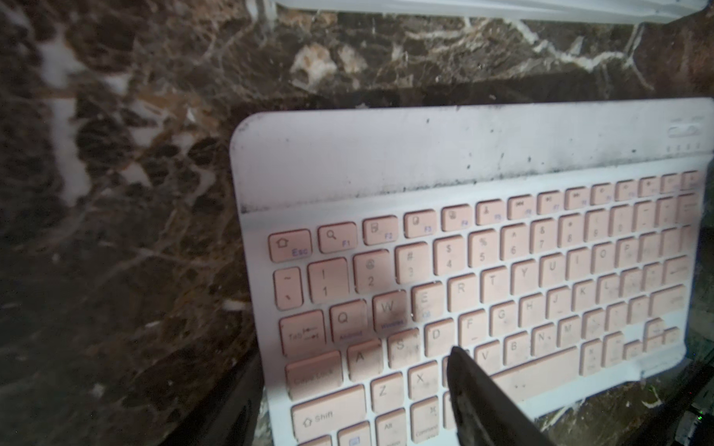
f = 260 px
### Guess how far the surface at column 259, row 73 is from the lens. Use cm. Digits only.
8.1

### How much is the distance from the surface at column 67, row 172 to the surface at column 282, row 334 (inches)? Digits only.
2.9

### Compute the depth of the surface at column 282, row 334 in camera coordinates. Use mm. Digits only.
93

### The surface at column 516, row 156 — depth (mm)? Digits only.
113

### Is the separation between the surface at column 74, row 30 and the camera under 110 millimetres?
Yep.

